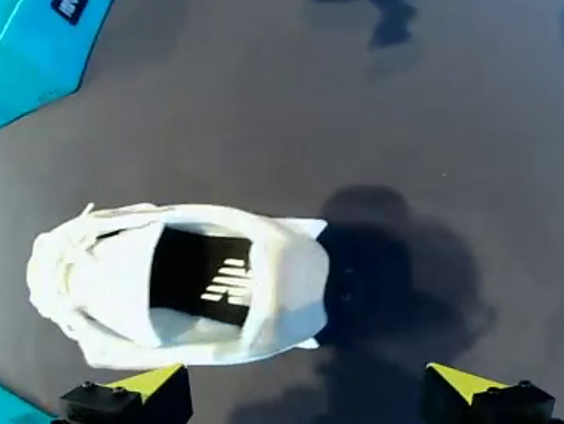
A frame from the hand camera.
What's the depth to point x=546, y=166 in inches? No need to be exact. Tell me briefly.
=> The depth is 8 inches.
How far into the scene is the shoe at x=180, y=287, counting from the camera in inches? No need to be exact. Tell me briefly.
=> 8 inches or so.
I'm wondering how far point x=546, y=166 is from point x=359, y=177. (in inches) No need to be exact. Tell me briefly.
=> I get 7 inches.
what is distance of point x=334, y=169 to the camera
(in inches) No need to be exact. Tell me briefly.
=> Roughly 10 inches from the viewpoint.
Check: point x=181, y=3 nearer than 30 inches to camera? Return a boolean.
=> True
